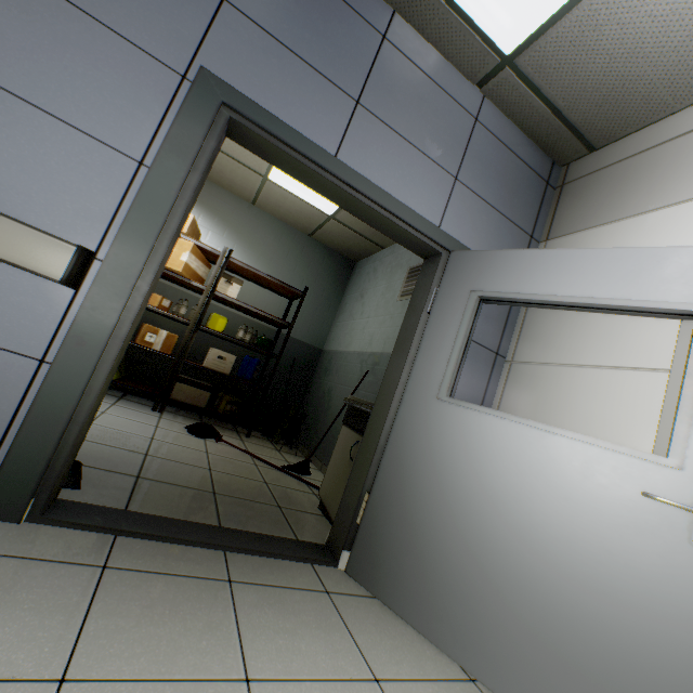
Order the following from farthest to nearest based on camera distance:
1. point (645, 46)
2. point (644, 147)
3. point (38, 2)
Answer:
point (644, 147) > point (645, 46) > point (38, 2)

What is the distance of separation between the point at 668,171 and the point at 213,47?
2.66 meters

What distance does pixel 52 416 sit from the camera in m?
1.46

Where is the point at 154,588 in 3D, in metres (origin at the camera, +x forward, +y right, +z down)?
(1.33, -0.74, 0.93)

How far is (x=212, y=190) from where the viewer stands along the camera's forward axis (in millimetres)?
5227

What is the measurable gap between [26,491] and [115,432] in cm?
168

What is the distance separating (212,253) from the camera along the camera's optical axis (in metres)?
4.78

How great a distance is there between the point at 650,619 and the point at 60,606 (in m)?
1.98

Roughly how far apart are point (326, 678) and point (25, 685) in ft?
2.83

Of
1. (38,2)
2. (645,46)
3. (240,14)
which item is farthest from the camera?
(645,46)

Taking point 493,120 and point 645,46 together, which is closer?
point 645,46

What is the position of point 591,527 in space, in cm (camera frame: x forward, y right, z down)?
(138, 98, 72)

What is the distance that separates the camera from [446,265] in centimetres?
222

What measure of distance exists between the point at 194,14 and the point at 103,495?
2501 millimetres

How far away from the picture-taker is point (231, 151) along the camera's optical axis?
4.25 metres

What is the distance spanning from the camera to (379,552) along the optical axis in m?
1.85

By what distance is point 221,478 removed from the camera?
9.20 feet

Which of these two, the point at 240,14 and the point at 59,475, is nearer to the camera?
the point at 59,475

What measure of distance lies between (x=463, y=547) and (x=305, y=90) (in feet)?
8.25

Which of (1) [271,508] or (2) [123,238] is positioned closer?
(2) [123,238]

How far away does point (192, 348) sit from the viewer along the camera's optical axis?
5125 millimetres

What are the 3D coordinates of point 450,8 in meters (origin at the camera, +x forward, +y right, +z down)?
(2.06, 0.62, -2.01)

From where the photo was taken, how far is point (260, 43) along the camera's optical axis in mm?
1829
